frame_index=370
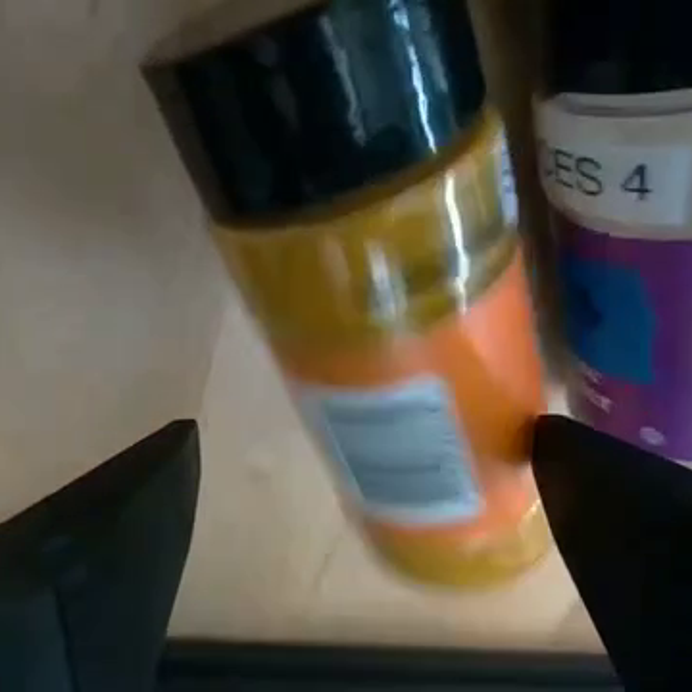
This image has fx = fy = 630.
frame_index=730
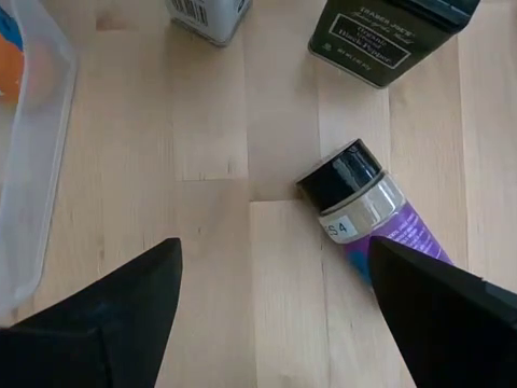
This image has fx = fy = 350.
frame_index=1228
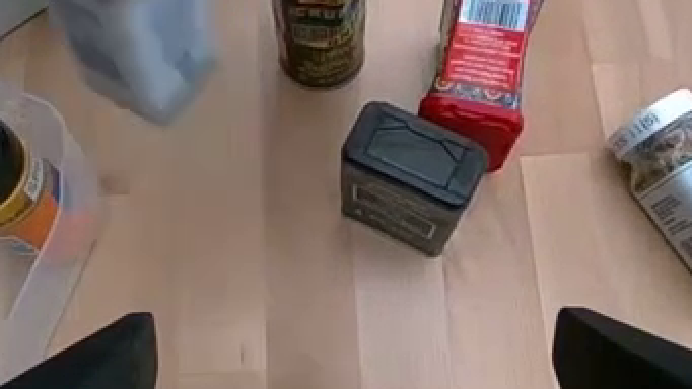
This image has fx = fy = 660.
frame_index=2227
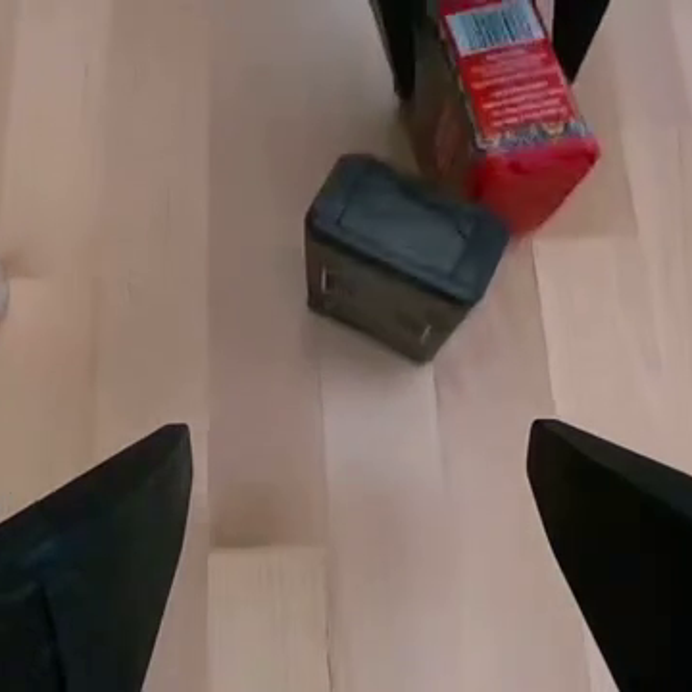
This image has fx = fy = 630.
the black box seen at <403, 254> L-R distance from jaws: right: 20 mm
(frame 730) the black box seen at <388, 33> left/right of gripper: right
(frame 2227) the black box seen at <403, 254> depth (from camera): 185 mm
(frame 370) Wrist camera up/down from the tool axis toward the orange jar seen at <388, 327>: up
